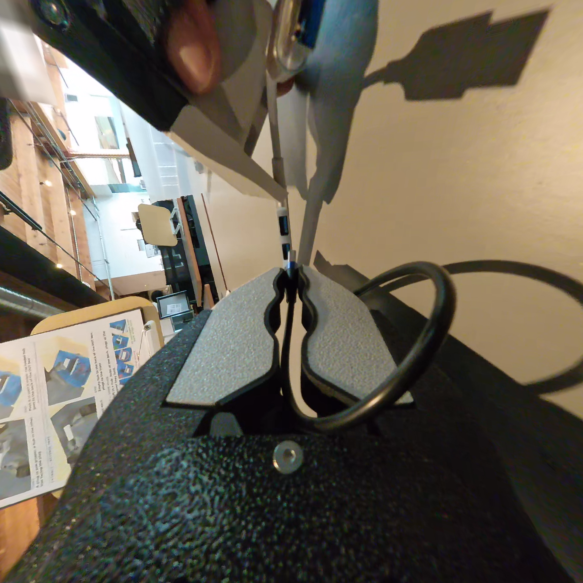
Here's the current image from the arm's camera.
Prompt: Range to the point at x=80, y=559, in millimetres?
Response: 37

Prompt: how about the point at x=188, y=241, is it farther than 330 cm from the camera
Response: No.

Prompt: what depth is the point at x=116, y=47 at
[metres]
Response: 0.079

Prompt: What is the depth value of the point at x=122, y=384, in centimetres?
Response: 47.8

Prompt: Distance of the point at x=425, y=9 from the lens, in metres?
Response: 0.072

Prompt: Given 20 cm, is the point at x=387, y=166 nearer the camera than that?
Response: Yes.

